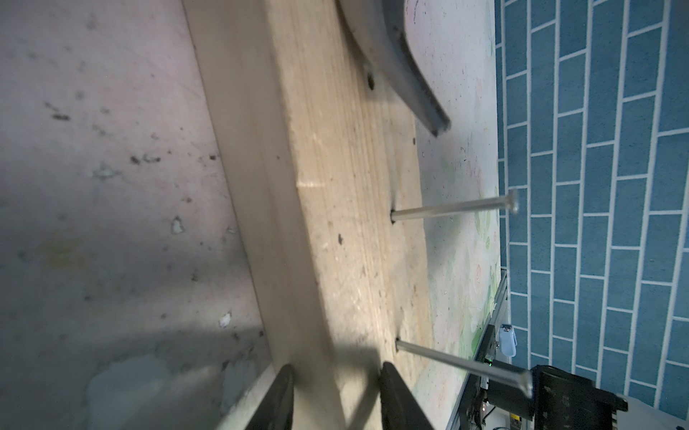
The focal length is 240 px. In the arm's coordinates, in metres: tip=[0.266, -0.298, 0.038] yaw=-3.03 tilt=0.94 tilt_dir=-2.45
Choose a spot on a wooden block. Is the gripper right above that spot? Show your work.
Wooden block: at (314, 136)
Spot straight below the gripper: (336, 367)
Offset right in the image ≈ -0.023 m
Offset up in the image ≈ 0.077 m
Image right, in the arm's axes = (cos(yaw), sin(yaw)) = (cos(-3.03), sin(-3.03)) = (-0.994, -0.111)
Image up, in the arm's axes = (-sin(yaw), cos(yaw)) = (0.111, -0.994)
Move = offset right · image right + offset up · image up = -0.023 · (-0.994, -0.111) + 0.077 · (0.111, -0.994) = (0.031, -0.074) m
Goal = tip + move = (0.266, -0.298) + (0.031, -0.074) = (0.297, -0.372) m
Distance to move = √(0.031² + (-0.074)²) = 0.080 m
Lined up (within 0.02 m)? 0.080 ≥ 0.02, so no
